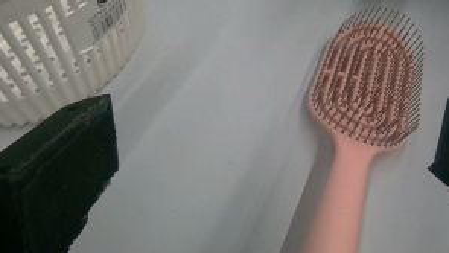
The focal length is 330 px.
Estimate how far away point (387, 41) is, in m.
0.265
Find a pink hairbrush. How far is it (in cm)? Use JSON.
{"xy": [366, 86], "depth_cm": 24.1}
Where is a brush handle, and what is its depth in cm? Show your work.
Location: (331, 244)
Edge pixels: (319, 201), (362, 215)
Span in pixels = sqrt((362 - 319)^2 + (215 - 201)^2) = 45 px
Actual span: about 2.3 cm
Depth = focal length * actual span / span in pixels = 330 * 2.3 / 45 = 16.9 cm
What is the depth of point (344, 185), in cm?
18.0
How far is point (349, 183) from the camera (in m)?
0.182
